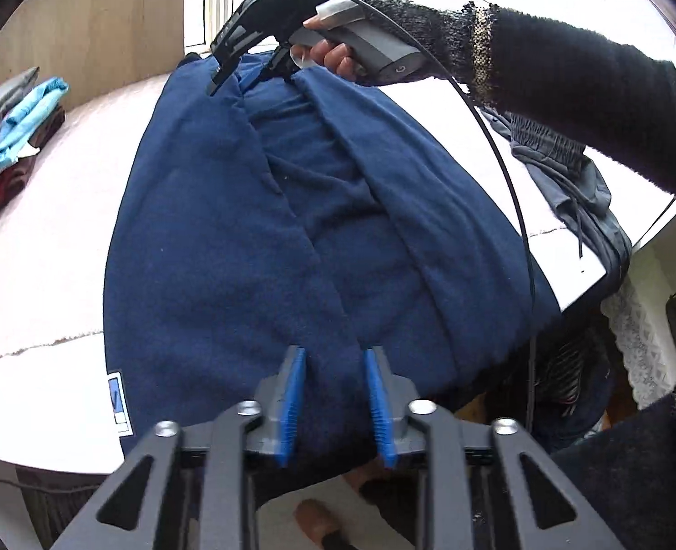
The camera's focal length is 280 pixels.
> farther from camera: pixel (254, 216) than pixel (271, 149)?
No
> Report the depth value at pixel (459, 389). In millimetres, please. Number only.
137
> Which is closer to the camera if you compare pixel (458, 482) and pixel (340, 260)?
pixel (458, 482)
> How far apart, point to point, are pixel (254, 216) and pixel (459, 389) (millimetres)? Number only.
163
